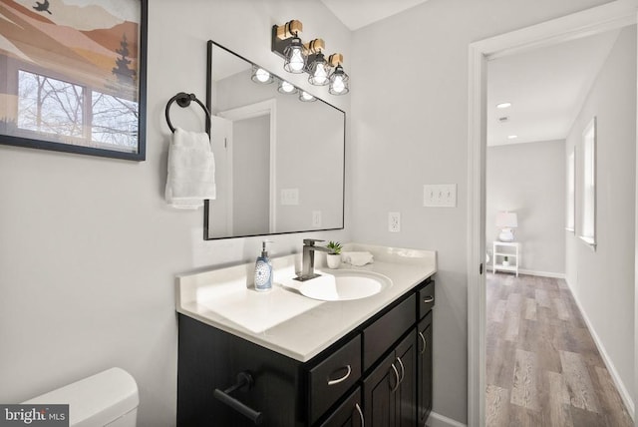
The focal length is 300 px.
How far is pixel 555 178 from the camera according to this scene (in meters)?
5.22

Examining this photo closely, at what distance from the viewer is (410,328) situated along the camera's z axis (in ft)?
4.55

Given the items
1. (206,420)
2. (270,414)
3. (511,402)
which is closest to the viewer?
(270,414)

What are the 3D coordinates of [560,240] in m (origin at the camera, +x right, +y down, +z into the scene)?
(4.21, 0.48, 5.24)

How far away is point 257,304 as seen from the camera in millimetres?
1068

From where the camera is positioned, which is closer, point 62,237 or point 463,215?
point 62,237

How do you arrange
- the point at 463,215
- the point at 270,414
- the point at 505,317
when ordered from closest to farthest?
the point at 270,414 → the point at 463,215 → the point at 505,317

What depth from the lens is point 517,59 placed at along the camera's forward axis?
251 centimetres

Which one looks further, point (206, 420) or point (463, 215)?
point (463, 215)

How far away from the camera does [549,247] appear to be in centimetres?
534

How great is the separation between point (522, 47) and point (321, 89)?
1041mm

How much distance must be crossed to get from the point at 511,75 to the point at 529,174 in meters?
3.38

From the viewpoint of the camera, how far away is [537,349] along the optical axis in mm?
2613

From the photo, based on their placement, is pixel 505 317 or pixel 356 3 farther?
pixel 505 317

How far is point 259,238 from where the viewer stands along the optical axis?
1399mm

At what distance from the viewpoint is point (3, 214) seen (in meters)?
0.72

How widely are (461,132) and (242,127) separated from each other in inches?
44.9

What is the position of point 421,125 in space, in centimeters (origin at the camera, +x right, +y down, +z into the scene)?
(59, -51, 175)

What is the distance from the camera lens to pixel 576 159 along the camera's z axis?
13.0 ft

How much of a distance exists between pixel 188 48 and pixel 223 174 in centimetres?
47

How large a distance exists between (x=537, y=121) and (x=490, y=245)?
97.7 inches

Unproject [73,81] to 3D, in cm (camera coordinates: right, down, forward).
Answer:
(-66, -35, 81)

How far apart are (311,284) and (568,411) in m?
1.83
